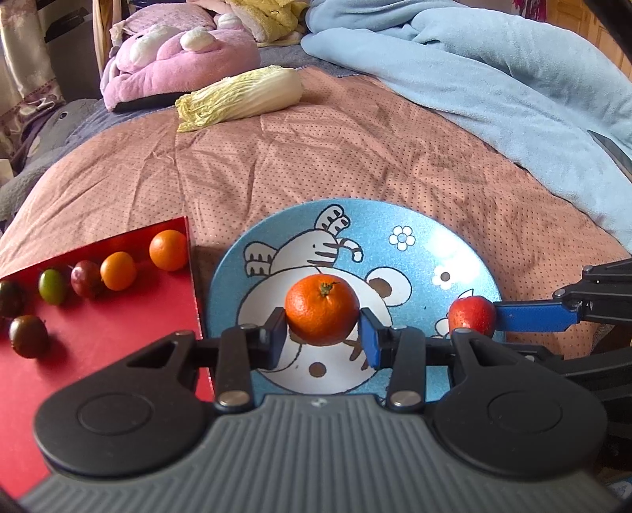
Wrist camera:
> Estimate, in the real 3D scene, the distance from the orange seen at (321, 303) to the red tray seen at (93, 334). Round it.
19 cm
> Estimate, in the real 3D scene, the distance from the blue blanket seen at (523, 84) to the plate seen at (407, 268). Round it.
42 cm
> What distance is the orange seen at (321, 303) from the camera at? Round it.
14 cm
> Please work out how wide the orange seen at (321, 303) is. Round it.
4 cm
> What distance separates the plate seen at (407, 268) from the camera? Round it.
24 cm
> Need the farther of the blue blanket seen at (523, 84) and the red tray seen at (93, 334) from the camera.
the blue blanket
